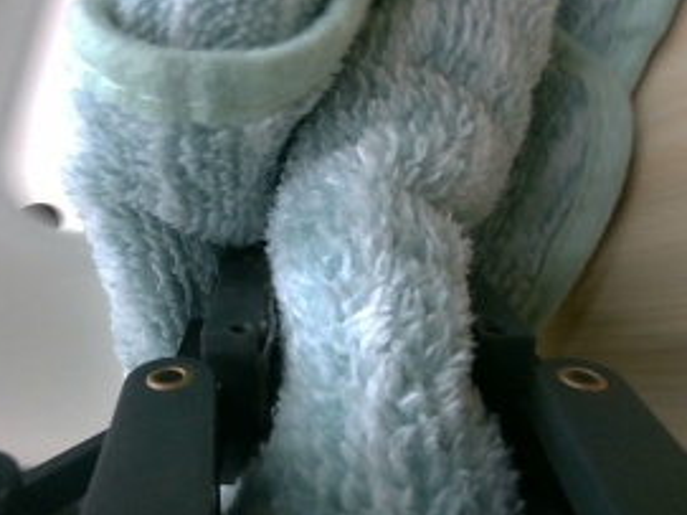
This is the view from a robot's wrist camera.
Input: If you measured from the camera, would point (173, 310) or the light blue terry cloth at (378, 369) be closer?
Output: light blue terry cloth at (378, 369)
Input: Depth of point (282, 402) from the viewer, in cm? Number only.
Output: 7.1
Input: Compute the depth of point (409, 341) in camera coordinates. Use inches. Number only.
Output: 2.6
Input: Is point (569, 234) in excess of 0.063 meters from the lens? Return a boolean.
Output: true
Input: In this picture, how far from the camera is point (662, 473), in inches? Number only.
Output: 2.3
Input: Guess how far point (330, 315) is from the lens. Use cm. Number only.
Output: 7.0
